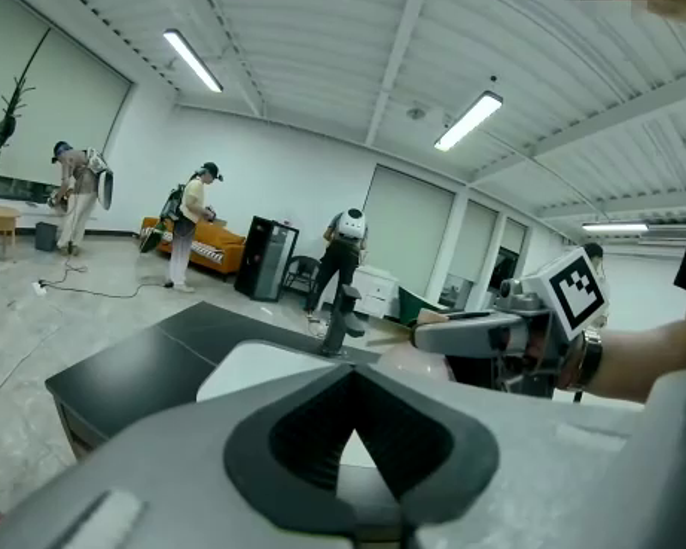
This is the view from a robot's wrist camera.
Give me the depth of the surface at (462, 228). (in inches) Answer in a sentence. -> The surface at (462, 228) appears at a camera distance of 143.9 inches.
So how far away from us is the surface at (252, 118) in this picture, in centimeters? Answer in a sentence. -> Along the camera's viewing axis, the surface at (252, 118) is 317.6 centimeters out.
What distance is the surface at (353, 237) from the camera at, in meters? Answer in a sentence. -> From the lens, the surface at (353, 237) is about 2.735 meters away.
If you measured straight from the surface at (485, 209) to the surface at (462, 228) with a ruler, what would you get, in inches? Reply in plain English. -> Straight-line distance, the surface at (485, 209) to the surface at (462, 228): 24.8 inches.
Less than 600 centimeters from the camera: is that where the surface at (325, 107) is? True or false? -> true
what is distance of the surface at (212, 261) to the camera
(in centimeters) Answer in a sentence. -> The depth of the surface at (212, 261) is 287.0 centimeters.
